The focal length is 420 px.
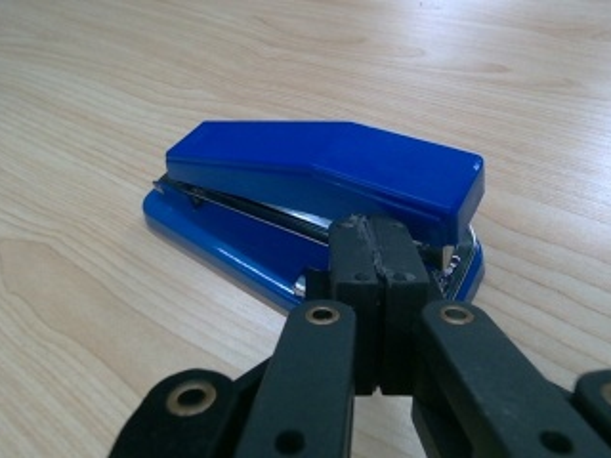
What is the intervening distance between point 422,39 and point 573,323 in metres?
0.202

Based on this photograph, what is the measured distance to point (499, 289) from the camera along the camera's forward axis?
13.9 cm

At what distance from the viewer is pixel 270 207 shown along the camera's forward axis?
130 millimetres

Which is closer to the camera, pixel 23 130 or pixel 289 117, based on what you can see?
pixel 289 117

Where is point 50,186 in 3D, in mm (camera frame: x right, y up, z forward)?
(-125, 21, 212)

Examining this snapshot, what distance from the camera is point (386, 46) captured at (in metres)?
0.259

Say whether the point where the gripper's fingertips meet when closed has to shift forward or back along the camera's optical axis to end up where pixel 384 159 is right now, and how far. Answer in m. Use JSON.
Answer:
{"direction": "back", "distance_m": 0.019}

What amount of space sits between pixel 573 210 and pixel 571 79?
0.098 metres

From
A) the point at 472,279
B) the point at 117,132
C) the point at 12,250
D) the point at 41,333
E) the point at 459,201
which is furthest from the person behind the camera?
the point at 117,132

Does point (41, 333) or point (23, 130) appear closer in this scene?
point (41, 333)

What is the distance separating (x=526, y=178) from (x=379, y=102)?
0.288 feet

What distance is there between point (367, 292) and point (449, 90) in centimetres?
18.0

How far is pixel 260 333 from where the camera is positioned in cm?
14.3

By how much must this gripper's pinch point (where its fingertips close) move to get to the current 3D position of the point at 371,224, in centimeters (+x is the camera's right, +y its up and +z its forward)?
(-0.1, 0.8, -1.9)

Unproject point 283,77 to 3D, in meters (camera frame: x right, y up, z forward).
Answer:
(-0.013, 0.091, 0.251)

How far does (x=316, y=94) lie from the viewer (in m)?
0.234

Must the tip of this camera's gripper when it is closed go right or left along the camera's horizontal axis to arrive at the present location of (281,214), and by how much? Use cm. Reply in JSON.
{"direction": "left", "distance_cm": 2.3}

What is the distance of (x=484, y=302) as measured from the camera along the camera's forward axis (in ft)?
0.448

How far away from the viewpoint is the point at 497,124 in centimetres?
19.5

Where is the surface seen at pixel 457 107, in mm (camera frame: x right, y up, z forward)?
(78, 62, 208)

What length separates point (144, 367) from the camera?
0.461ft

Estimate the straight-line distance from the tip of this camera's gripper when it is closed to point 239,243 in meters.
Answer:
0.058

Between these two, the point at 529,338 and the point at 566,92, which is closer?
the point at 529,338

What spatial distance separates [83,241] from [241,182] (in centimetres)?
9.7

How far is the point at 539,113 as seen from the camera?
0.643 feet

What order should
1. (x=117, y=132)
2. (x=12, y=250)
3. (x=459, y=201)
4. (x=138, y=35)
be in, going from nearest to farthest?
(x=459, y=201), (x=12, y=250), (x=117, y=132), (x=138, y=35)

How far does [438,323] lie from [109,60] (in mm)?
308
